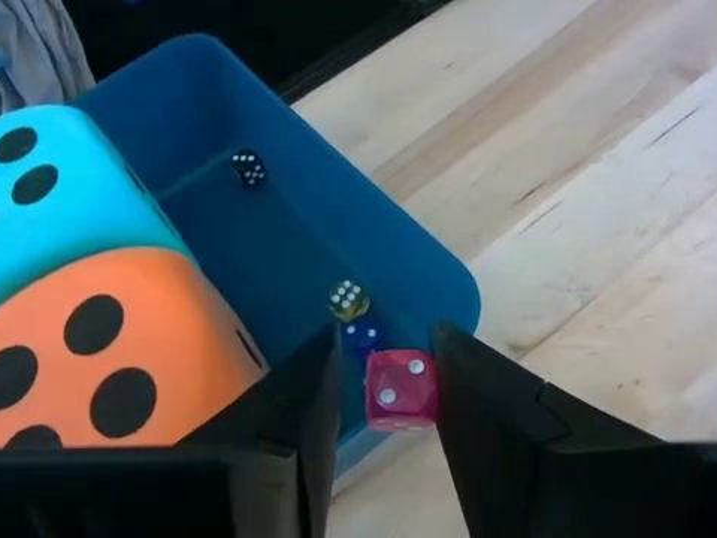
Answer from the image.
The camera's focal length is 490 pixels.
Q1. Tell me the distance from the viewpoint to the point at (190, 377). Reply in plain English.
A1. The estimated depth of the point at (190, 377) from the camera is 122 mm.

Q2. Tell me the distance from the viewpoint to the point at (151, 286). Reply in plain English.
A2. The estimated depth of the point at (151, 286) from the camera is 133 mm.

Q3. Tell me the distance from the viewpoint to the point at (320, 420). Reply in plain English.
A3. The estimated depth of the point at (320, 420) from the camera is 73 mm.

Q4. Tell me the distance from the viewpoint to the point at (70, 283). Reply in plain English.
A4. The estimated depth of the point at (70, 283) from the camera is 135 mm.

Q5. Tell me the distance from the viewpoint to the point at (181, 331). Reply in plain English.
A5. The estimated depth of the point at (181, 331) from the camera is 127 mm.

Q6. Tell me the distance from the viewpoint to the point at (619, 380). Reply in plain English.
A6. The estimated depth of the point at (619, 380) from the camera is 182 mm.

